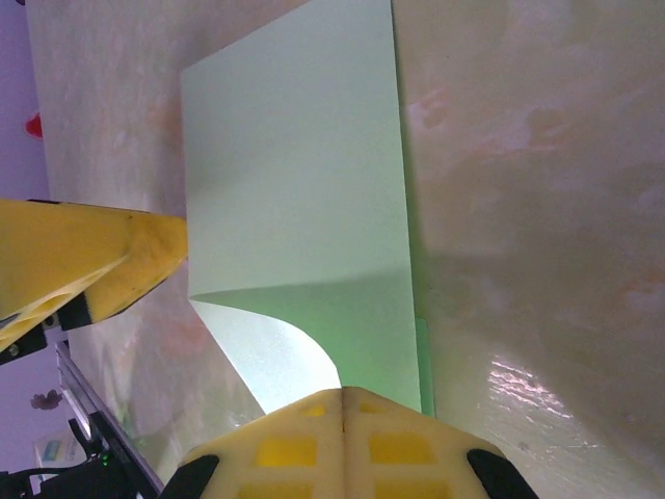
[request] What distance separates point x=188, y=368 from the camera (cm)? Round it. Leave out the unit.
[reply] 25
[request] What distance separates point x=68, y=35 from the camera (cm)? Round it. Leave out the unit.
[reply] 36
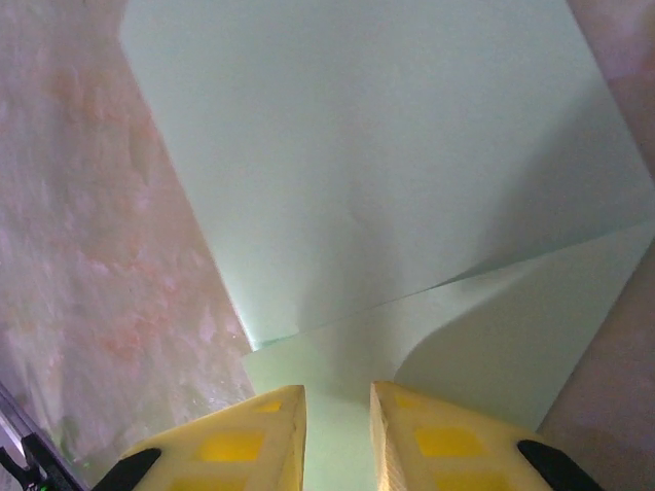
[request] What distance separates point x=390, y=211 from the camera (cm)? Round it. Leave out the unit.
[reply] 8
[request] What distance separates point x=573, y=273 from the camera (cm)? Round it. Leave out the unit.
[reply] 6
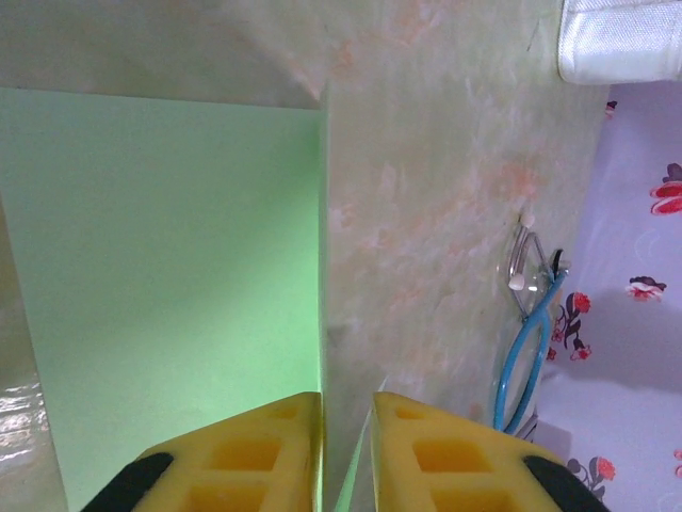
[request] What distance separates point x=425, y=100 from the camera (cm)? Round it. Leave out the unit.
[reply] 20
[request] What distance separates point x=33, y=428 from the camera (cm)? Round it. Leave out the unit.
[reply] 9
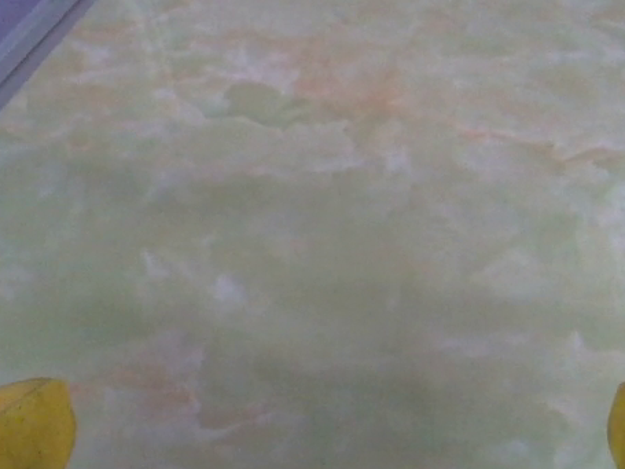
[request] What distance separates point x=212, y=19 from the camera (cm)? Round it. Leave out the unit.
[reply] 29
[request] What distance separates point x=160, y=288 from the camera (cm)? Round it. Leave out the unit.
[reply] 19
